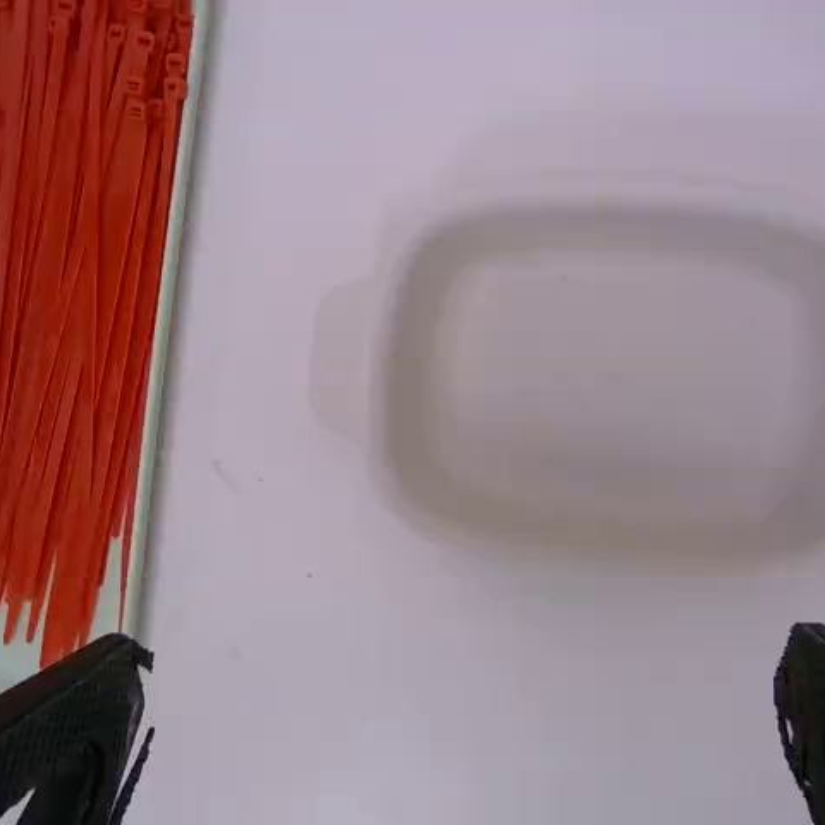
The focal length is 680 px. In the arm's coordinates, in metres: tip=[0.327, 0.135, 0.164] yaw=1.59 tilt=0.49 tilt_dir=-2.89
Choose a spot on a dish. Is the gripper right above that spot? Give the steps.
Dish: pixel (640, 380)
Going straight down, the gripper lands at: (522, 511)
Offset right in the picture ≈ 0.050 m
Offset up in the picture ≈ 0.055 m
Picture right, in the arm's axes = (cos(yaw), sin(yaw)) = (cos(1.59), sin(1.59)) = (-0.019, 1.000)
Picture up, in the arm's axes = (-sin(yaw), cos(yaw)) = (-1.000, -0.019)
Move = offset right * picture right + offset up * picture up = 0.050 * (-0.019, 1.000) + 0.055 * (-1.000, -0.019) = (-0.056, 0.049) m
Goal = tip + move = (0.327, 0.135) + (-0.056, 0.049) = (0.271, 0.184) m
Length of the move = sqrt((-0.056)^2 + 0.049^2) = 0.074 m
Lined up (within 0.02 m)? 0.074 >= 0.02, so no
